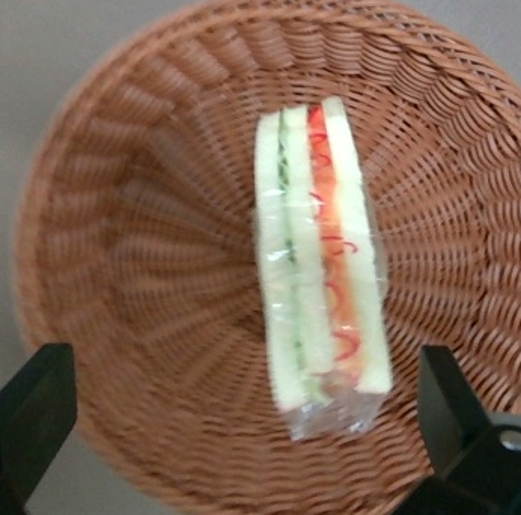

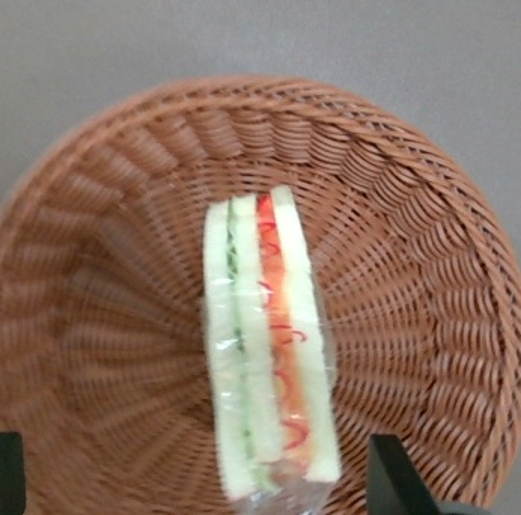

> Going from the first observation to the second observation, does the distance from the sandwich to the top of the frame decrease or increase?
increase
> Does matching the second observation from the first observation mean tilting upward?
yes
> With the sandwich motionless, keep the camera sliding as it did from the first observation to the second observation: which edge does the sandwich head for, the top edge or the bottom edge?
the bottom edge
